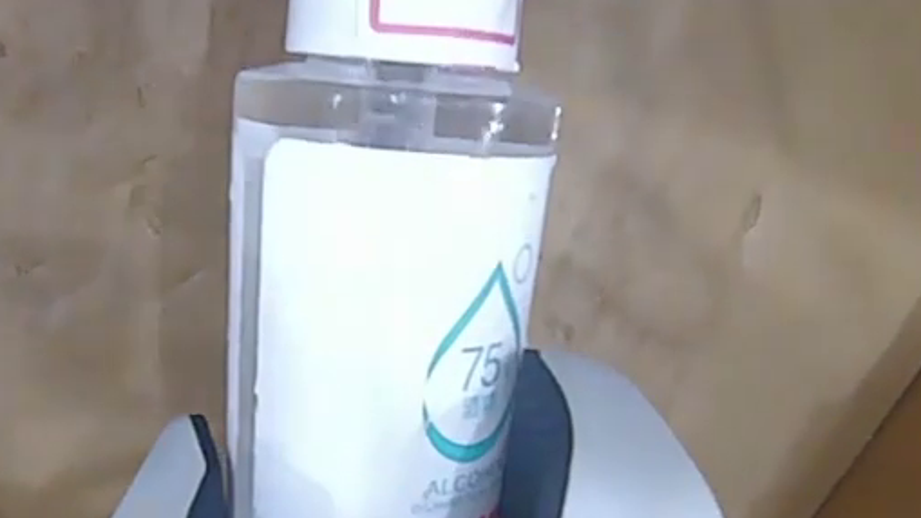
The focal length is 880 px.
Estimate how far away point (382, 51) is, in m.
0.088
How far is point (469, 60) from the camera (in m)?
0.090
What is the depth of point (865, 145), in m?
0.177
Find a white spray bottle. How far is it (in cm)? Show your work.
Location: (395, 154)
Opposite edges: (231, 189), (546, 198)
Span in pixels = √((546 − 231)² + (198 − 189)²) = 315 px
Physical span ≈ 3.4 cm
Distance = focal length × physical span / span in pixels = 880 × 3.4 / 315 = 9.5 cm
